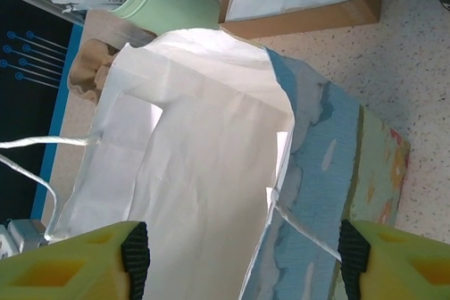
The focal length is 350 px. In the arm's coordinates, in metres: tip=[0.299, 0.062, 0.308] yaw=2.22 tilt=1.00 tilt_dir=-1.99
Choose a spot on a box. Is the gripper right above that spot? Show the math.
Box: at (362, 10)
Spot straight below the gripper: (437, 239)
Error right in the picture ~ -0.023 m
Error up in the picture ~ 0.238 m
Picture right, in the arm's axes = (cos(yaw), sin(yaw)) = (cos(2.22), sin(2.22)) = (-0.605, 0.797)
Picture up, in the arm's axes = (-sin(yaw), cos(yaw)) = (-0.797, -0.605)
Move = error right * picture right + error up * picture up = -0.023 * (-0.605, 0.797) + 0.238 * (-0.797, -0.605) = (-0.176, -0.162) m
Goal = tip + move = (0.299, 0.062) + (-0.176, -0.162) = (0.123, -0.100) m
Length of the move = sqrt((-0.176)**2 + (-0.162)**2) = 0.239 m
Lined up (within 0.02 m)? 0.239 >= 0.02, so no
